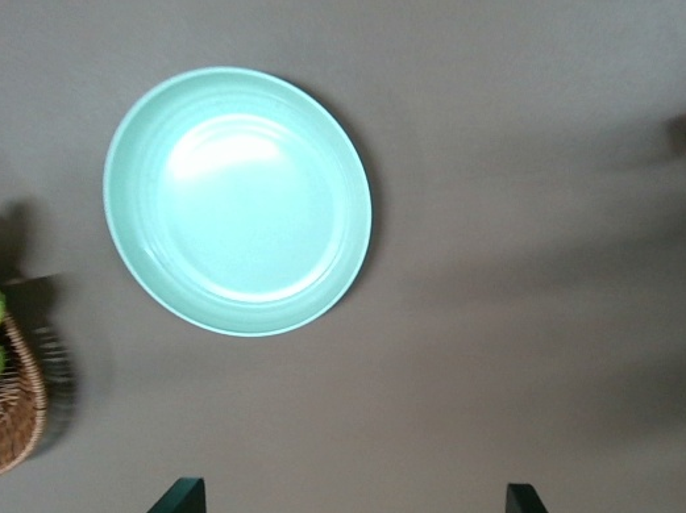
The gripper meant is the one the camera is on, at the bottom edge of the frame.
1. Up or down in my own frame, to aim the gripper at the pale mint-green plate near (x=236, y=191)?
Up
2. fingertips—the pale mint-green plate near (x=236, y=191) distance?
Roughly 30.1 cm
